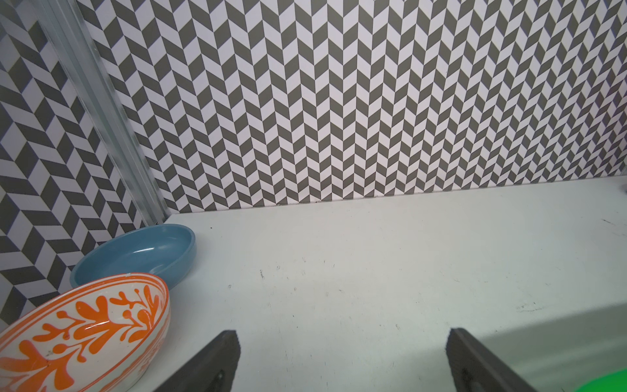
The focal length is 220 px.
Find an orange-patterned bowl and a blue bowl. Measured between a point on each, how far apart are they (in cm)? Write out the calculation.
Orange-patterned bowl: pixel (86, 343), depth ≈ 21.8 cm
Blue bowl: pixel (155, 249), depth ≈ 33.4 cm
Difference across the image ≈ 7.0 cm
Depth difference = 33.4 - 21.8 = 11.6 cm
Total distance = √(difference across the image² + depth difference²) = √(7.0² + 11.6²) = 13.5 cm
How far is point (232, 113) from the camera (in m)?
0.40
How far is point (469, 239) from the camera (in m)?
0.37
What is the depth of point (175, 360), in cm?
22.1
